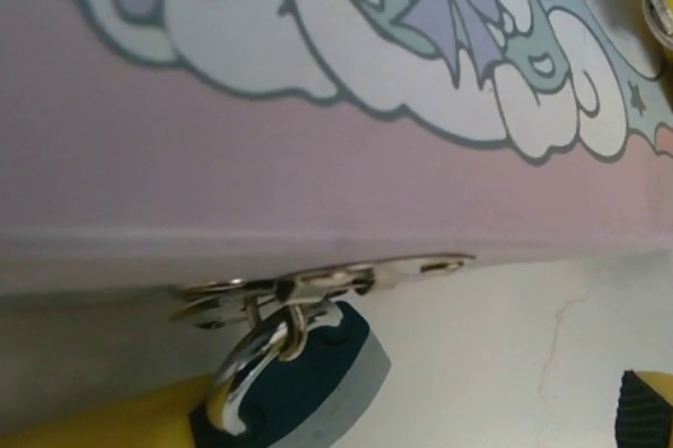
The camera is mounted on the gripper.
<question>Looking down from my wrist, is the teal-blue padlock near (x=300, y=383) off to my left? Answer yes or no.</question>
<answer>yes</answer>
